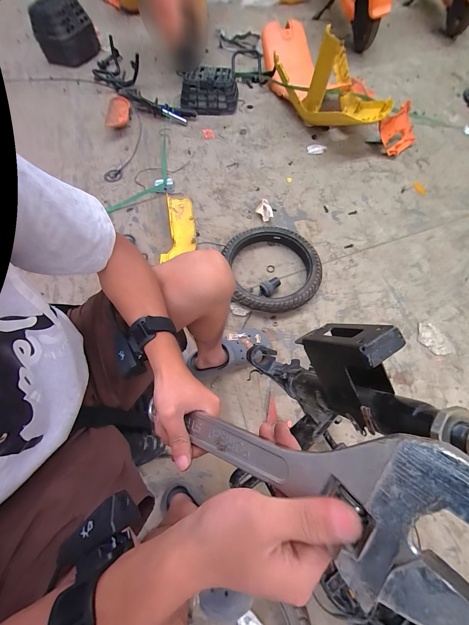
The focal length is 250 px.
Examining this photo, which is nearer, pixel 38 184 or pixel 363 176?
pixel 38 184

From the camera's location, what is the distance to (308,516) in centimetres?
15.1

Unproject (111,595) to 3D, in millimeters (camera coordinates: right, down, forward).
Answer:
(-86, 199, 173)

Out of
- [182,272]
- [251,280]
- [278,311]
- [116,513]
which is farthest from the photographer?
[251,280]

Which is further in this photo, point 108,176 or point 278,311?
point 108,176

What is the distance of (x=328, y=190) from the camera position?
107.4 centimetres

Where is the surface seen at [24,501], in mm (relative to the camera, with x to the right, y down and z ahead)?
(-257, 231, 300)

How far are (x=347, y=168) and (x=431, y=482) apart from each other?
1.302 m

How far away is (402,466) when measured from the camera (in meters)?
0.138

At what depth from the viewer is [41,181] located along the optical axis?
26.5 cm

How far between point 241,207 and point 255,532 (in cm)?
105.2

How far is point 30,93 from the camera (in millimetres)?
1352

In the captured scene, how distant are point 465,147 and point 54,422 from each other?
1.909m

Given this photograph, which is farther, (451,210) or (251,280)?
(451,210)

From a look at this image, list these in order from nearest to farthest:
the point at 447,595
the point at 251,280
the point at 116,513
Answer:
the point at 447,595, the point at 116,513, the point at 251,280

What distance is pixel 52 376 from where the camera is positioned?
12.48 inches

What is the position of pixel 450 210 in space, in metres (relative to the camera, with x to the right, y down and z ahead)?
(0.922, -0.435, 1.045)

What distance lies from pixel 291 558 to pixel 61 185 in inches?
16.43

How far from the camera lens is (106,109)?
1235 mm

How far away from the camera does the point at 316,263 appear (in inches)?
34.32

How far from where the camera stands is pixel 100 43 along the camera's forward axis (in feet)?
4.648

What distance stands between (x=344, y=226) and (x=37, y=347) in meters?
1.068

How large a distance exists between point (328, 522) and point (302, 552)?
0.033m
